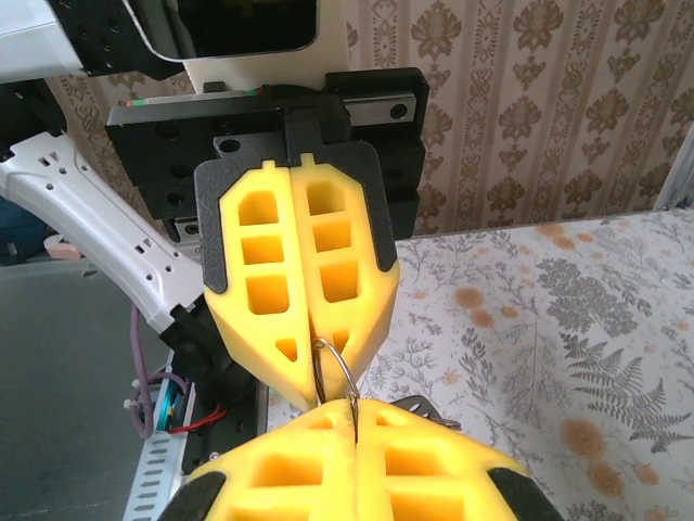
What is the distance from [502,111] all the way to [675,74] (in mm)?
265

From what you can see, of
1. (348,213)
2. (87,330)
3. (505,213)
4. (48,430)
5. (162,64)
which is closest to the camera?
(348,213)

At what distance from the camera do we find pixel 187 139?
12.9 centimetres

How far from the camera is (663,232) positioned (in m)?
0.664

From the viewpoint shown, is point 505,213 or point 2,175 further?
point 505,213

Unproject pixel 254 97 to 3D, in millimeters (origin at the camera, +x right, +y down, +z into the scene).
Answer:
(-30, -51, 132)

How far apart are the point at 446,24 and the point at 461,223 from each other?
0.335m

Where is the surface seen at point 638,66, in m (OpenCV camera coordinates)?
(0.430, -0.289, 0.625)

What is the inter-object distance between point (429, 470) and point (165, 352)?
541mm

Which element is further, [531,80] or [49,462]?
[531,80]

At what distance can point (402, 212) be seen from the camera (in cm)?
16.9

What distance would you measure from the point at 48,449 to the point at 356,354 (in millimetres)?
507

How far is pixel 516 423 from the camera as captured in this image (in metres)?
0.439

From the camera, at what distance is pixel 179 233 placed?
0.551 feet

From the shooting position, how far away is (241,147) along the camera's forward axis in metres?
0.122

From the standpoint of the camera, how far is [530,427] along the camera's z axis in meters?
0.436

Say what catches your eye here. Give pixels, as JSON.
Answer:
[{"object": "keyring", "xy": [341, 361]}, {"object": "dark key", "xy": [426, 410]}]

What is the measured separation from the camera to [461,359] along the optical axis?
506 mm
